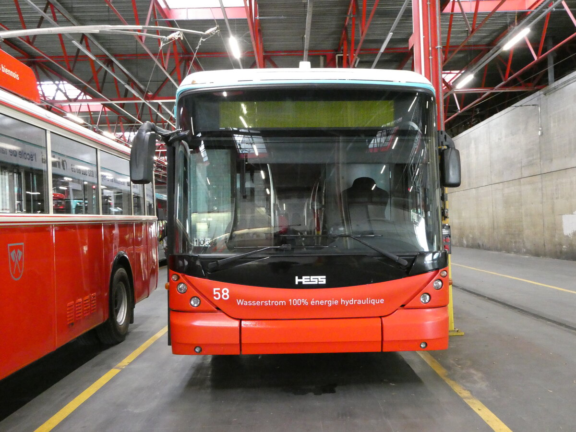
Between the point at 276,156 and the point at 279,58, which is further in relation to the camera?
the point at 279,58

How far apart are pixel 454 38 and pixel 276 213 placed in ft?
48.3

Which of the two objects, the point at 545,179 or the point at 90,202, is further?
the point at 545,179

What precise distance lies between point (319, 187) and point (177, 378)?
265 centimetres

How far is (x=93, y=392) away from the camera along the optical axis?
15.0 ft

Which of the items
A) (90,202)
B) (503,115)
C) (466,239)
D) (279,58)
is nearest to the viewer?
(90,202)

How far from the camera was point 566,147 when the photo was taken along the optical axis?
650 inches

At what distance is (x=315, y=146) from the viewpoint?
4297mm

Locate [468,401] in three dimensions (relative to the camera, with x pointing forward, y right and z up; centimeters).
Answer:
(414, 167, -171)

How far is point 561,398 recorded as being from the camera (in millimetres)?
4223

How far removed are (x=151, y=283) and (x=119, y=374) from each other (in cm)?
324

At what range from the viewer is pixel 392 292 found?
413 centimetres

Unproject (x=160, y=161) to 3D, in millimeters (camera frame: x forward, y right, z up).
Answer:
(14484, -4142, 1780)

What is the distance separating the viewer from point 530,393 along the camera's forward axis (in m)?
4.35

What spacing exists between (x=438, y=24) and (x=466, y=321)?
4.90 m

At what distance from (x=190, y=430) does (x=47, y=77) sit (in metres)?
18.3

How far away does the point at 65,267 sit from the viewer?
15.9 feet

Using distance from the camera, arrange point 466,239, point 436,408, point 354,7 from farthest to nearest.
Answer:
point 466,239 → point 354,7 → point 436,408

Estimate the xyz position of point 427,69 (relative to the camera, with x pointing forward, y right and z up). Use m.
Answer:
(7.20, 2.24, 2.35)

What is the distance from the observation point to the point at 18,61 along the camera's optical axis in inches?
188

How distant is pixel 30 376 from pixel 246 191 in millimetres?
3464

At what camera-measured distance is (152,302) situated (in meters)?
10.0

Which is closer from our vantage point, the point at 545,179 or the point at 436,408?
the point at 436,408
